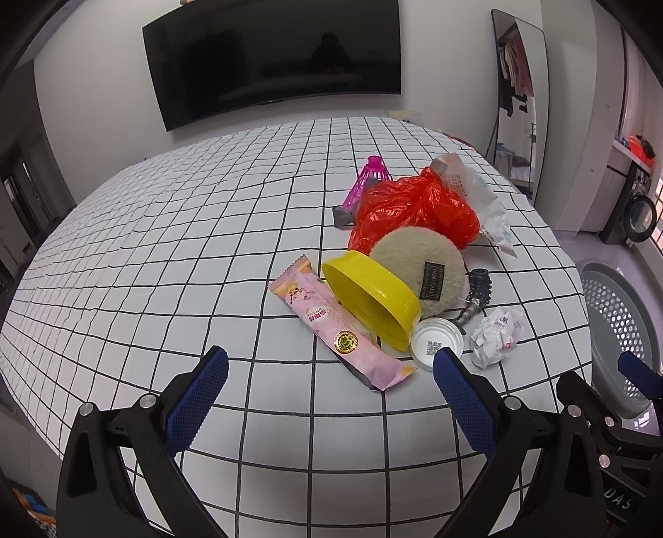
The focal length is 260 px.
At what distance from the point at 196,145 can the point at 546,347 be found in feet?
2.89

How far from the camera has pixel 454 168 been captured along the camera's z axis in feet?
0.56

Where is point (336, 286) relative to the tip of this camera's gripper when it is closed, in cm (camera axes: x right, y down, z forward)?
(0.3, -2.8, 5.4)

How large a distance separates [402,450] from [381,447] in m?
0.01

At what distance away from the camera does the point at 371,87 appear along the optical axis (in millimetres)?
1065

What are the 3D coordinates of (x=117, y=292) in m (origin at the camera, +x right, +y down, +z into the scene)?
(-0.270, 0.019, 0.235)

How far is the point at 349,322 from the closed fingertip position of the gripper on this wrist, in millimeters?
44

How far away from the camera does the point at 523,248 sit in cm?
23.3

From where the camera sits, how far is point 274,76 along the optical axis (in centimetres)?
100.6

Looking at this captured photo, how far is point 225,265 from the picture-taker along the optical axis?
247 millimetres

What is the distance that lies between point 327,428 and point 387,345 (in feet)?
0.24

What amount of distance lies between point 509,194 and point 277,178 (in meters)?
0.37

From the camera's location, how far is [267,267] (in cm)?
23.9

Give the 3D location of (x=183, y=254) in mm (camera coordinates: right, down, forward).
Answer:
(-179, -27, 267)

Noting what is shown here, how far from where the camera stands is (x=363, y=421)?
143 millimetres

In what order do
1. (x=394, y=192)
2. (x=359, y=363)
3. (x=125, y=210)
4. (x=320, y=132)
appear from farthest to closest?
(x=320, y=132) → (x=125, y=210) → (x=394, y=192) → (x=359, y=363)

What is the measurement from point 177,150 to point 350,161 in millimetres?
622

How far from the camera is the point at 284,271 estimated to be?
0.710 ft

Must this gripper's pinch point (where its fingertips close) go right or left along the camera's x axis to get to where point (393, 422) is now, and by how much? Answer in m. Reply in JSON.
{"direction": "right", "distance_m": 0.039}

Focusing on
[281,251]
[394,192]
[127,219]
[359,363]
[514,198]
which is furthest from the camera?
[127,219]

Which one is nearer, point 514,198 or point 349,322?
point 349,322

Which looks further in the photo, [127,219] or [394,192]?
[127,219]

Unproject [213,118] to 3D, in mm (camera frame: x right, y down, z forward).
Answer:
(-714, -953, 1188)

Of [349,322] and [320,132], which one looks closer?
[349,322]

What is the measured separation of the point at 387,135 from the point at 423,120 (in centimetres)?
105.3

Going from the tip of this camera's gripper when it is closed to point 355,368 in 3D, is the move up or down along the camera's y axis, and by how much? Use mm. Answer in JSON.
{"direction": "down", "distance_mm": 21}

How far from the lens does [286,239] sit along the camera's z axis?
26.7cm
